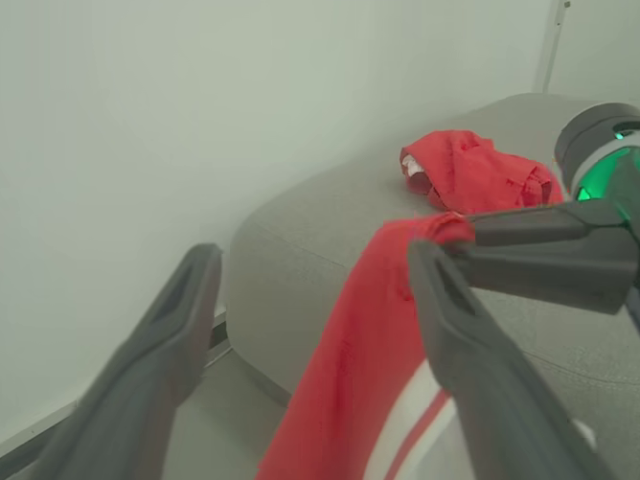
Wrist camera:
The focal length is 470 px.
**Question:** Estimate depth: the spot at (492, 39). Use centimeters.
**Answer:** 132.5cm

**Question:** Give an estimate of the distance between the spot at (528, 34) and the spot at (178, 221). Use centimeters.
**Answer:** 127.3cm

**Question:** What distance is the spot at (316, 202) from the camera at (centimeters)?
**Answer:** 66.2cm

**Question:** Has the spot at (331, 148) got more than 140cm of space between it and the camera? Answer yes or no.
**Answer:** no

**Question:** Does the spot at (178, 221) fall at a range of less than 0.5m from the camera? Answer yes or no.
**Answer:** no

